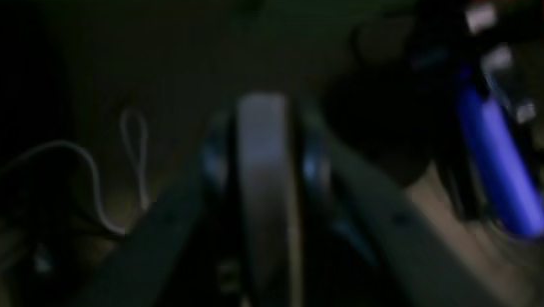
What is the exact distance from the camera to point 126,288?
0.071 m

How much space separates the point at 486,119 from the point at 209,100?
0.720 m

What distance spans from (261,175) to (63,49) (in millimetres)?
890

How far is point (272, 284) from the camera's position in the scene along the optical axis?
0.095 metres

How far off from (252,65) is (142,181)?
275mm

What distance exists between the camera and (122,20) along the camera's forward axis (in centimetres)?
92.2

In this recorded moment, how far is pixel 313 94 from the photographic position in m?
0.989

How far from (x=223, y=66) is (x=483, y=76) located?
2.397 ft

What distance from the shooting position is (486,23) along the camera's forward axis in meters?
0.255

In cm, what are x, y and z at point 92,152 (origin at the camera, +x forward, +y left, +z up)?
(90.9, 29.5, 0.1)

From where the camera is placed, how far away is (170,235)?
81 mm

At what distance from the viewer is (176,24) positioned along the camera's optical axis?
0.939 m

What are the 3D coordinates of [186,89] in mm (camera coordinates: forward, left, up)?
(944, 146, 108)

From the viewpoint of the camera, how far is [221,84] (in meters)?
0.957

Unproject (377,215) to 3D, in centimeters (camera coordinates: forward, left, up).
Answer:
(8.2, -1.6, -0.9)

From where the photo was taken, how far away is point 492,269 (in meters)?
1.046
